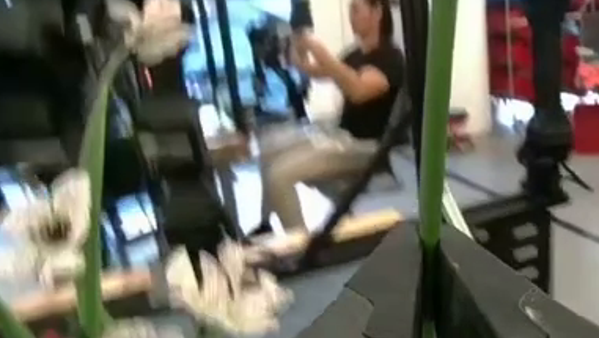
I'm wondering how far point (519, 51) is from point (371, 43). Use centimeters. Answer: Approximately 284.2 cm.
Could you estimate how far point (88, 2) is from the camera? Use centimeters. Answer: Approximately 33.5 cm.
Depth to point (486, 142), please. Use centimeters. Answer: Approximately 469.6 cm.
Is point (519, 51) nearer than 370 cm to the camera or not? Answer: No.
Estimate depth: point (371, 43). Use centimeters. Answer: Approximately 265.7 cm.
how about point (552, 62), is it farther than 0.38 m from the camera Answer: Yes.
